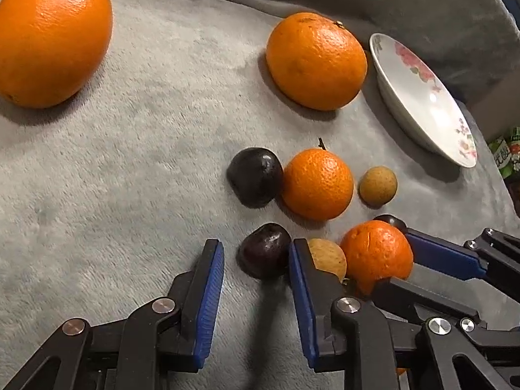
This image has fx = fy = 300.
(1) If I push the little brown fruit at x=378, y=187 from its left side, will it move away from the centre or toward the centre of the photo?
Solution: away from the centre
(2) Suppose the little brown fruit at x=378, y=187 gets towed away from the dark plum. Which side of the little brown fruit at x=378, y=187 is at the back, right or left?
Solution: left
